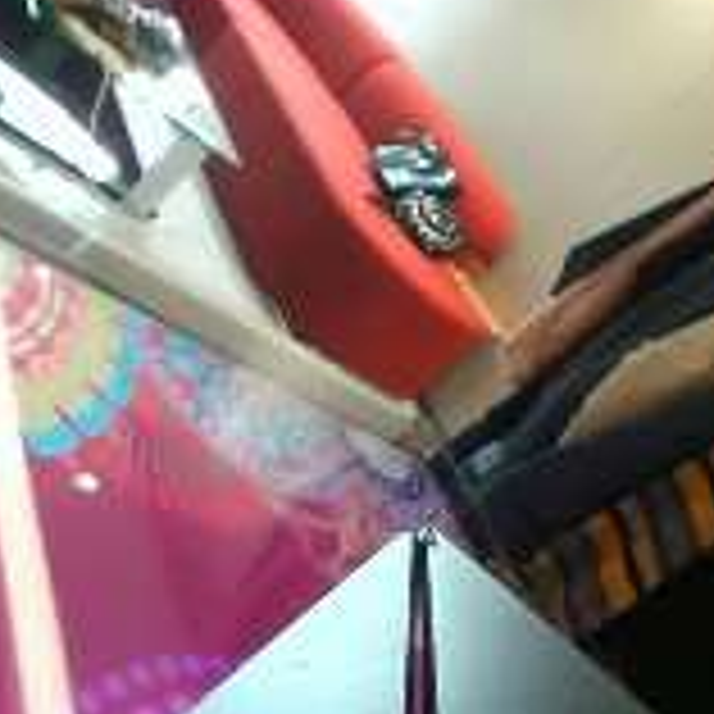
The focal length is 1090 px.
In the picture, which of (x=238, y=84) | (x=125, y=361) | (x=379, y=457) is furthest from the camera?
(x=238, y=84)

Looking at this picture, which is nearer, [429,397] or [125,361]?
[125,361]

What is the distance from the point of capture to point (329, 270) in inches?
120.30

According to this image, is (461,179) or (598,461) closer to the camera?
(598,461)

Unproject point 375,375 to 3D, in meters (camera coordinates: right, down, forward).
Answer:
(0.056, 0.056, 3.339)

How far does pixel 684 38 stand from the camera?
346.8 centimetres

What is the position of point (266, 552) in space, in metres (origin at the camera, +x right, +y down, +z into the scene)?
(-0.076, 0.164, 0.914)

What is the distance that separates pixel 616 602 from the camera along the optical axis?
120.1 cm

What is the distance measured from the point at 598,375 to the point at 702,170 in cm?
206.6

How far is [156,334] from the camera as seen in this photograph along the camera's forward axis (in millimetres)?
1045

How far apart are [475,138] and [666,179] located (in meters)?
0.819

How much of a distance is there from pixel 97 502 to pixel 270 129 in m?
2.606

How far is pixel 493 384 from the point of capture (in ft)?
11.164

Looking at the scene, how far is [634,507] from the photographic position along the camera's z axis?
48.16 inches

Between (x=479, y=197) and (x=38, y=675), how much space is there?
10.183 feet

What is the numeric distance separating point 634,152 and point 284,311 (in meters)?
1.222

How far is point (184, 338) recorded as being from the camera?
1087 mm

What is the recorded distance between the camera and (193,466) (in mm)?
922

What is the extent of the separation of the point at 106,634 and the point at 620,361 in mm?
828

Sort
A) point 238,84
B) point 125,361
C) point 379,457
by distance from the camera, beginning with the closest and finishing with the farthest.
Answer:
1. point 125,361
2. point 379,457
3. point 238,84

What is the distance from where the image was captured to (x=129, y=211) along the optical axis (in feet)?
7.656

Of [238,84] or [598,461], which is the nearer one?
[598,461]

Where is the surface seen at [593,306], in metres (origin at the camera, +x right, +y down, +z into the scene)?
(0.314, -0.067, 1.445)
